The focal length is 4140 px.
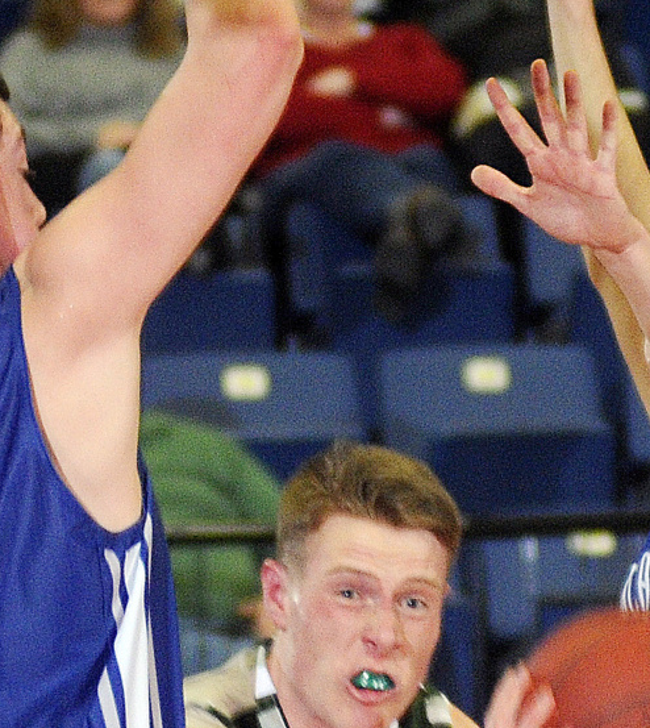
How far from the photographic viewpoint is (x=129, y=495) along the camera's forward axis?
4979 mm

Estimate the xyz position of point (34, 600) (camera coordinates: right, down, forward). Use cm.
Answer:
(-34, 28, 486)

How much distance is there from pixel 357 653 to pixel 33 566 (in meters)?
1.56

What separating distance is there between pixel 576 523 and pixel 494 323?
435 centimetres

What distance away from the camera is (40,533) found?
4880 mm

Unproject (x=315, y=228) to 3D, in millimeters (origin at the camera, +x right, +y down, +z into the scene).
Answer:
(-34, -467, 14282)

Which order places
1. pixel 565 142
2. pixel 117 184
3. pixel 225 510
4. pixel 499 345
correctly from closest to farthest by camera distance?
pixel 117 184 → pixel 565 142 → pixel 225 510 → pixel 499 345

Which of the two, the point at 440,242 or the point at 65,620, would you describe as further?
the point at 440,242

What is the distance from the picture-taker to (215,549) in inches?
415

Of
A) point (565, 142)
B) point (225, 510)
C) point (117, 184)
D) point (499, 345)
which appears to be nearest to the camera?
point (117, 184)

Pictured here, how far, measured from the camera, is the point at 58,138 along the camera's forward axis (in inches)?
560

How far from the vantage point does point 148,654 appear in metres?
5.02

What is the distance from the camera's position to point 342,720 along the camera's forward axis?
637 cm

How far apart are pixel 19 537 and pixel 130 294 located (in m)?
0.32

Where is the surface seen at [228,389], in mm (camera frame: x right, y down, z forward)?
(-295, 76, 12609)

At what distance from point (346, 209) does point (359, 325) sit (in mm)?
407

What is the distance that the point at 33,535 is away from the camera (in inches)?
192

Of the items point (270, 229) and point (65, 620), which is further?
point (270, 229)

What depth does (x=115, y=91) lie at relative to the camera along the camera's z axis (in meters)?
14.3

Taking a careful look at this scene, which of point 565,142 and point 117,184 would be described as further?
point 565,142

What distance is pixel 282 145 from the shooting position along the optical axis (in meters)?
14.8

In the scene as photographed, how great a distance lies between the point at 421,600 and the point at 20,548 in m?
1.75

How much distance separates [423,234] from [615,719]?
27.8ft
